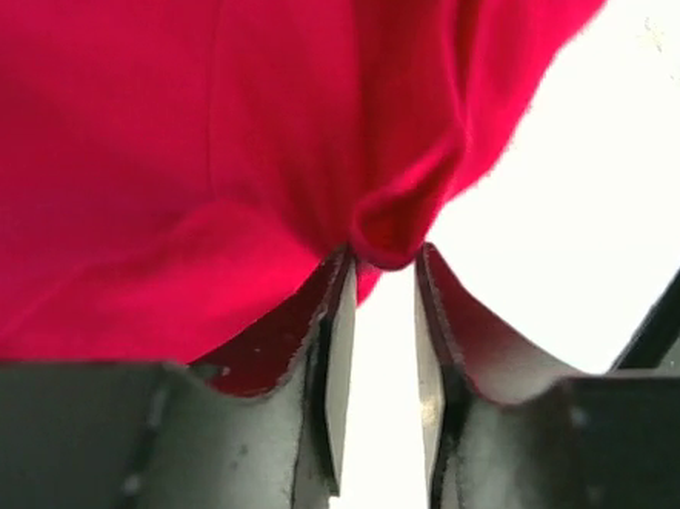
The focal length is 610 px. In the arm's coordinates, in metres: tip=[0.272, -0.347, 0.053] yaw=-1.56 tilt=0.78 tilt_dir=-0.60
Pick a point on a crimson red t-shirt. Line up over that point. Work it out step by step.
Crimson red t-shirt: at (206, 46)
Going straight down, the gripper lands at: (382, 254)
Error right in the image ~ -0.031 m
Error up in the image ~ 0.050 m
Image right, in the arm's axes = (cos(yaw), sin(yaw)) = (cos(-1.56), sin(-1.56)) = (0.011, -1.000)
Image up, in the arm's axes = (-sin(yaw), cos(yaw)) = (1.000, 0.011)
Move = error right * image right + error up * image up = -0.031 * (0.011, -1.000) + 0.050 * (1.000, 0.011) = (0.050, 0.032) m
Goal = tip + move = (0.272, -0.347) + (0.050, 0.032) = (0.322, -0.315) m
Distance to move = sqrt(0.050**2 + 0.032**2) = 0.059 m
Lined up before the move (within 0.02 m)? 0.059 >= 0.02, so no
